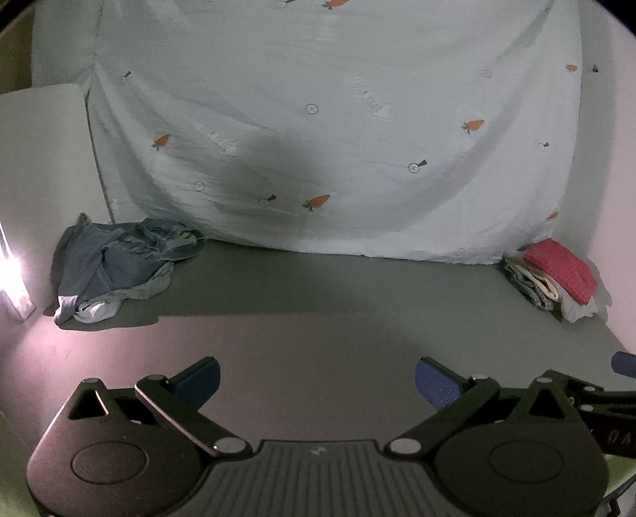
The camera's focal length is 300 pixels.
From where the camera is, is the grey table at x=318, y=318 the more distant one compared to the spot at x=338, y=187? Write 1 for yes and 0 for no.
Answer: 0
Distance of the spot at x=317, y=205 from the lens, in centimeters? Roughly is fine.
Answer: 77 cm.
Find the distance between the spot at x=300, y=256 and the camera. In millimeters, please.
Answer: 816 mm.
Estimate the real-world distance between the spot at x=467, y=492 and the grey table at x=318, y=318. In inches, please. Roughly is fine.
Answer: 22 in.
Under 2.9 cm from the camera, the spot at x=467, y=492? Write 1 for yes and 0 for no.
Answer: 0
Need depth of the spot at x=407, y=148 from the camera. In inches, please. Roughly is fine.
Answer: 27 in.
